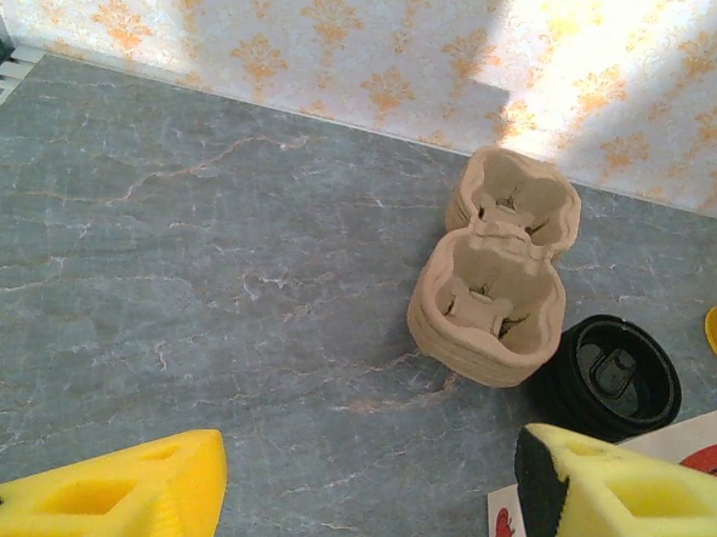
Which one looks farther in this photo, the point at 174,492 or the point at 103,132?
the point at 103,132

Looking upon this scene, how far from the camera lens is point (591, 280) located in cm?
48.0

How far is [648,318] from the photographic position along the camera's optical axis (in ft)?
1.533

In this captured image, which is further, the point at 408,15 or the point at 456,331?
the point at 408,15

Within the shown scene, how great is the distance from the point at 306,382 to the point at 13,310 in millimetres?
222

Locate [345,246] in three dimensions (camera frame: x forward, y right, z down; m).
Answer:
(0.441, -0.012, -0.020)

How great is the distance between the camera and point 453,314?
37.8 centimetres

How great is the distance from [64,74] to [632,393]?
607 mm

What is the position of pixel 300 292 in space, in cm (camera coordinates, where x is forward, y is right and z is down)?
(40.5, -4.9, 2.1)

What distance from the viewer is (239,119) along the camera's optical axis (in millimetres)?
506

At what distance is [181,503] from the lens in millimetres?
75

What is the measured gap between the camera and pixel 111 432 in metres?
0.319

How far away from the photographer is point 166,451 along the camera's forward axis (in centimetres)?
8.0

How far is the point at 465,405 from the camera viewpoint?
37.9 cm

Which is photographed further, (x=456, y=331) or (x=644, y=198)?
(x=644, y=198)

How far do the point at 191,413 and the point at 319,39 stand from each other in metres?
0.376

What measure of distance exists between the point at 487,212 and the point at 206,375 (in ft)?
0.925

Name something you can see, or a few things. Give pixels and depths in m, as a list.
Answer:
- black lid (610, 377): 0.360 m
